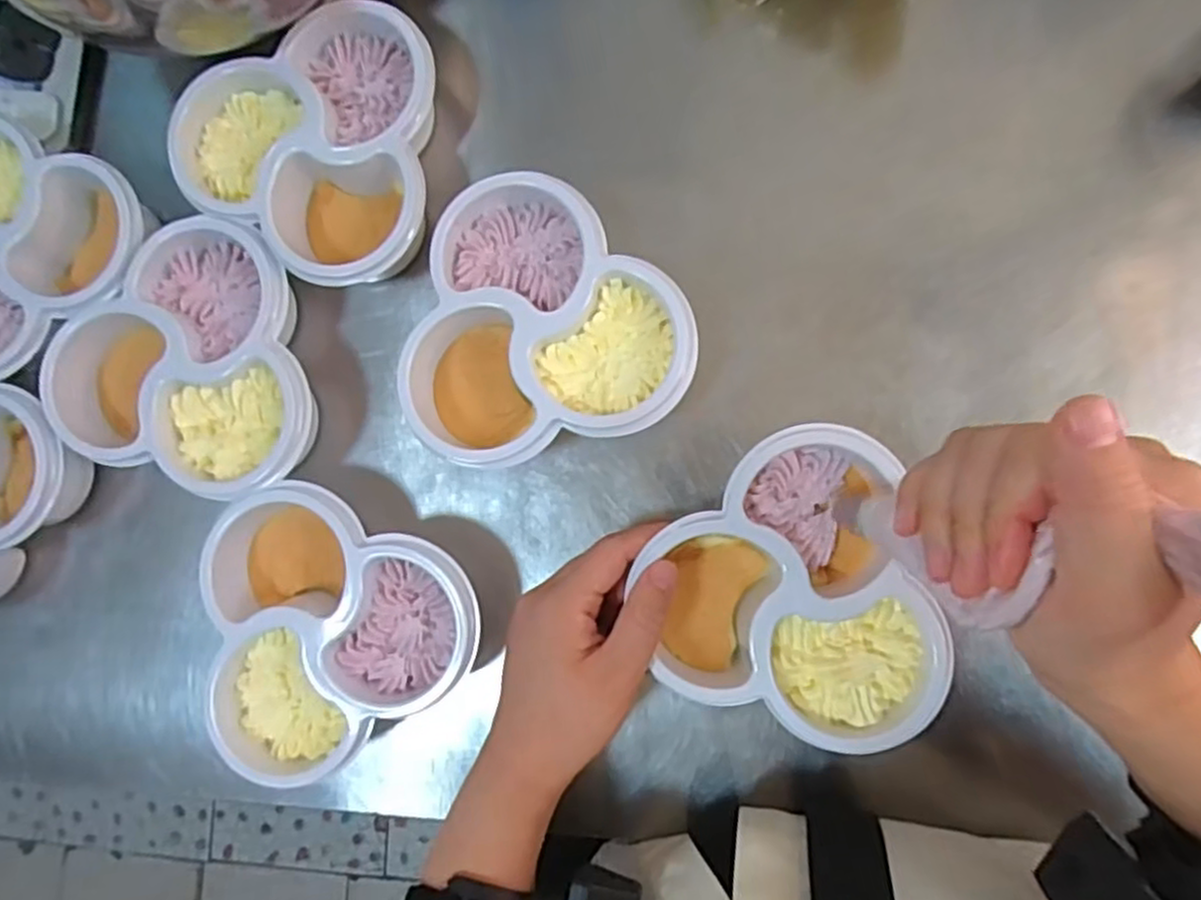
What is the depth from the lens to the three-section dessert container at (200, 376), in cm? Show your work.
Opposite edges: (197, 216), (197, 496)
Physical size parallel to the image plane ≈ 15.0 cm
Size in the image = 496 − 216 = 280 px
Focal length ≈ 730 px
Depth = focal length × physical size ÷ size in the image = 730 × 15.0 ÷ 280 = 39.1 cm
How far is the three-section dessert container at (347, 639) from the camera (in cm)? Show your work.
Opposite edges: (297, 479), (297, 788)
Physical size parallel to the image plane ≈ 15.7 cm
Size in the image = 788 − 479 = 309 px
Depth = focal length × physical size ÷ size in the image = 730 × 15.7 ÷ 309 = 37.1 cm
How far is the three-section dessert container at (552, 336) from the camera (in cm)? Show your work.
Opposite edges: (400, 355), (698, 355)
Physical size parallel to the image plane ≈ 15.1 cm
Size in the image = 698 − 400 = 298 px
Depth = focal length × physical size ÷ size in the image = 730 × 15.1 ÷ 298 = 37.0 cm
